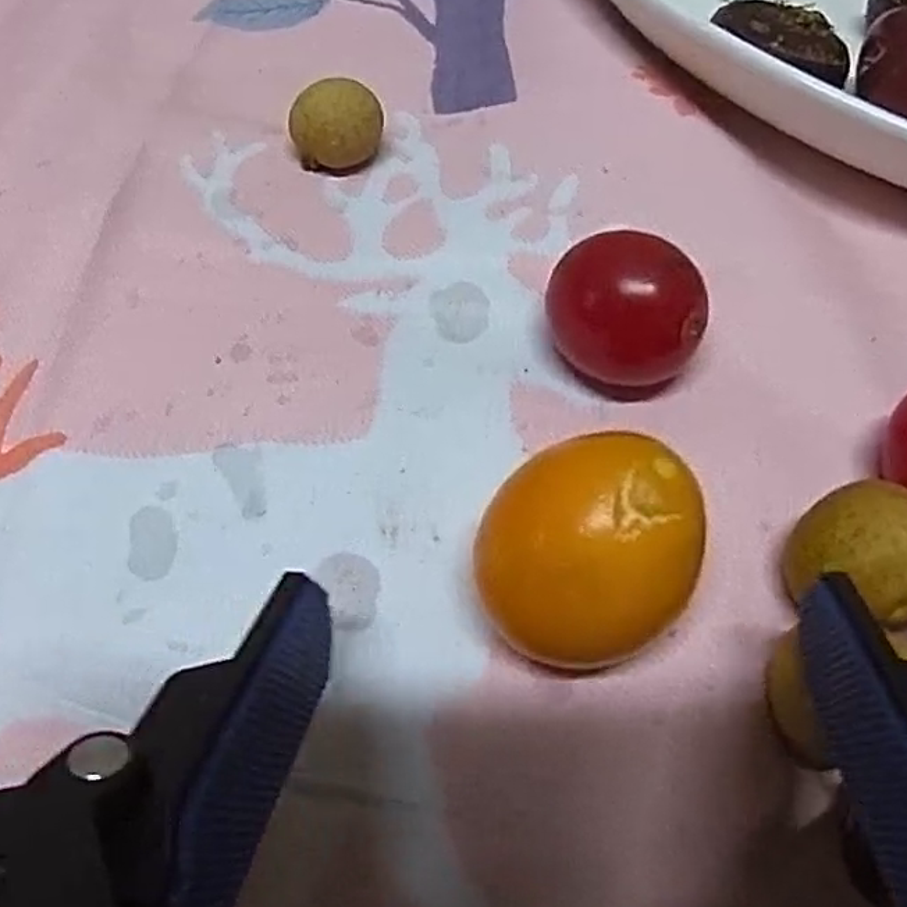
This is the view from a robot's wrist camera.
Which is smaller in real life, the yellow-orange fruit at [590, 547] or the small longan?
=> The small longan
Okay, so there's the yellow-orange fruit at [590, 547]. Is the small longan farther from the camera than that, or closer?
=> Farther
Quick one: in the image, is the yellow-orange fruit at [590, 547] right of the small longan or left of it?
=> Right
